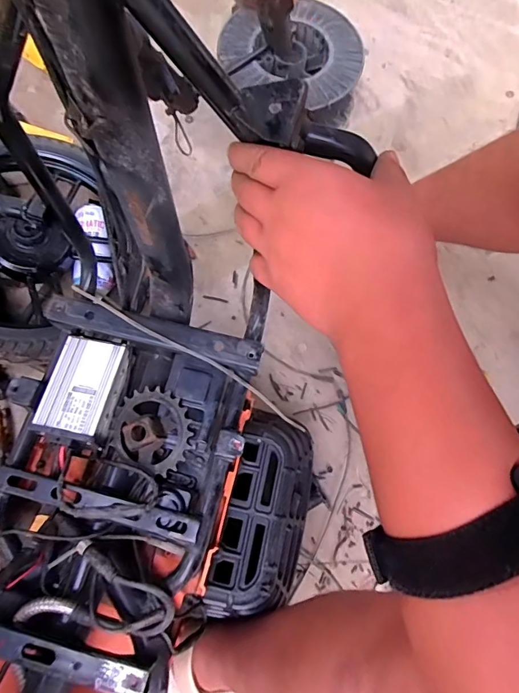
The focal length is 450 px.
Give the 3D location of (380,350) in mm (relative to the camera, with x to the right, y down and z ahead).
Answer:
(53, 2, 196)

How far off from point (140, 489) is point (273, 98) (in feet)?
1.169

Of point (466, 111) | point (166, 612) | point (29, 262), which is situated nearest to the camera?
point (166, 612)

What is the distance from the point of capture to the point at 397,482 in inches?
7.25

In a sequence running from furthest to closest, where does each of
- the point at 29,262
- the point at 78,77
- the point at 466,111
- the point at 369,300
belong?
1. the point at 466,111
2. the point at 29,262
3. the point at 78,77
4. the point at 369,300

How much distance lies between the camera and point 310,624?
351 mm

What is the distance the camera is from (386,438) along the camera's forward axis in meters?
0.191

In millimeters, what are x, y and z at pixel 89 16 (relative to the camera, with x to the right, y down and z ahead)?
(-82, -159, 215)

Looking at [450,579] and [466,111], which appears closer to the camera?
[450,579]

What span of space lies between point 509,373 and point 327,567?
0.435 meters

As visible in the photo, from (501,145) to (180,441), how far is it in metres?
0.458

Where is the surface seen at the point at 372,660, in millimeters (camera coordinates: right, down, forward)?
(61, 171, 243)

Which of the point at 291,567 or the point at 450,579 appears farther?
the point at 291,567

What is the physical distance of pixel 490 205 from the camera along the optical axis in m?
0.483

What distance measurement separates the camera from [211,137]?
2.864 feet

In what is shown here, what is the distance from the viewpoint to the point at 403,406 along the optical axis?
7.30 inches

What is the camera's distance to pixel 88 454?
45.7cm

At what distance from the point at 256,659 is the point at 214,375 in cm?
25.8

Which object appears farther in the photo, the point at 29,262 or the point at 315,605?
the point at 29,262

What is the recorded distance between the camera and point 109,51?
23.4cm

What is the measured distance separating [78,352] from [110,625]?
25.4 centimetres

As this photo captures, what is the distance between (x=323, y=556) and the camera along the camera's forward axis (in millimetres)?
657

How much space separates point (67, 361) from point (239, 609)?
0.315 metres
